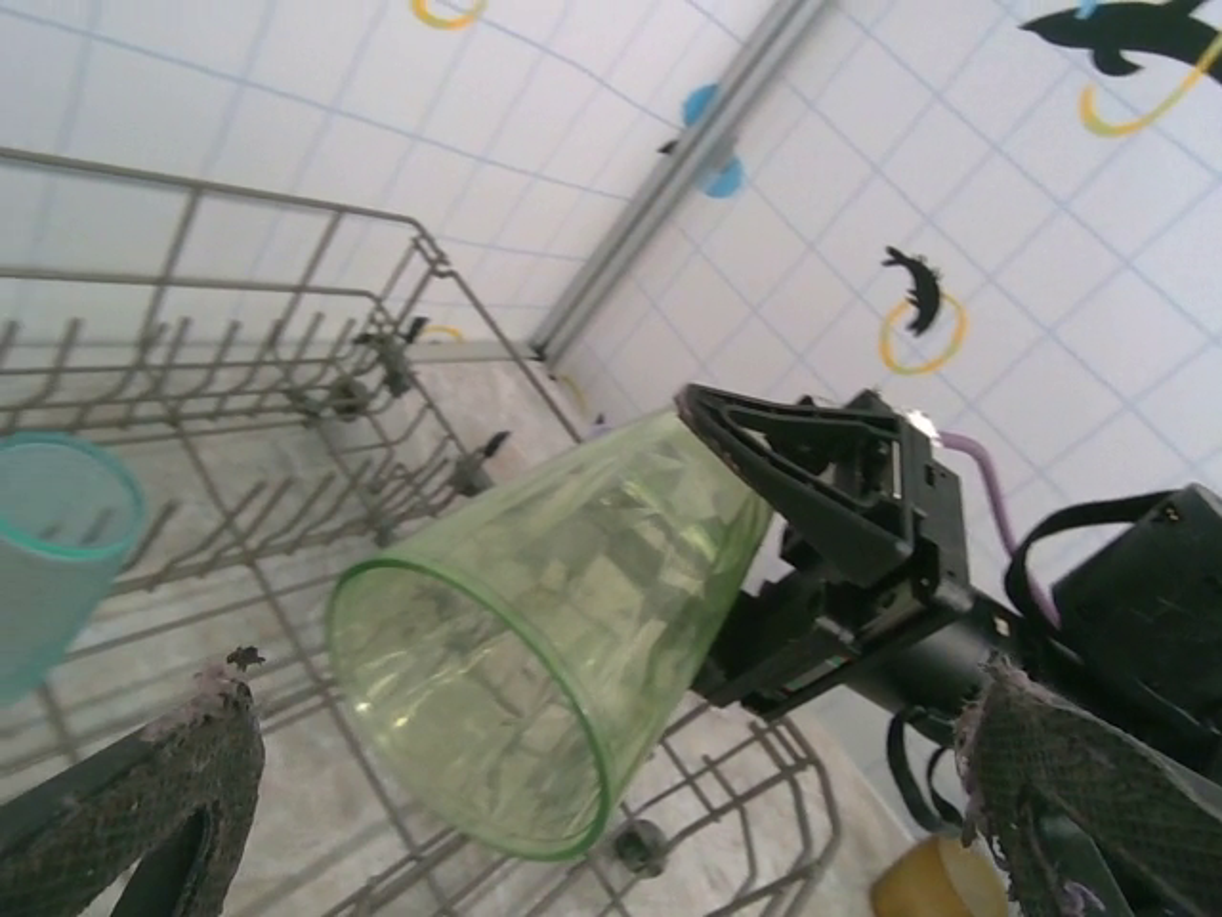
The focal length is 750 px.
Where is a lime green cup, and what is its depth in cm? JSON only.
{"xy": [464, 640], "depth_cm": 21.7}
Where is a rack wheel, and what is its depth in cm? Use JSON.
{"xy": [642, 841], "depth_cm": 46.3}
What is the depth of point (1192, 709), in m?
0.233
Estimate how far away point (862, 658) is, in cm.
23.9
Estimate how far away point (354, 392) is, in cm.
55.2
